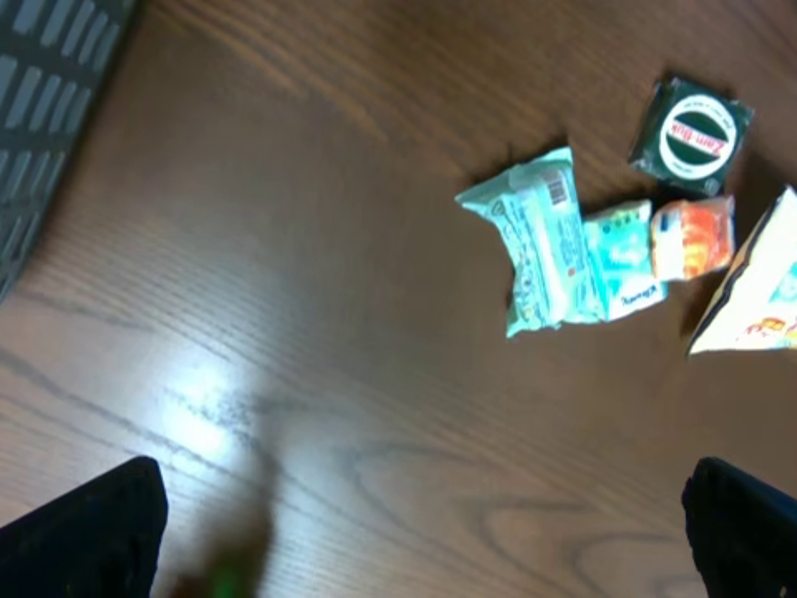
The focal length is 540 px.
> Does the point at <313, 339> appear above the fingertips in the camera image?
Yes.
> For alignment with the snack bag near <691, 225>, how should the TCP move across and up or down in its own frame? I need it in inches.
7.1 inches right, 1.6 inches down.
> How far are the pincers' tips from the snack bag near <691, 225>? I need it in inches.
Approx. 12.9 inches.
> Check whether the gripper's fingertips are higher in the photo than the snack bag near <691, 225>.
No.
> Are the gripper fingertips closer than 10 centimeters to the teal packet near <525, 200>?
No.
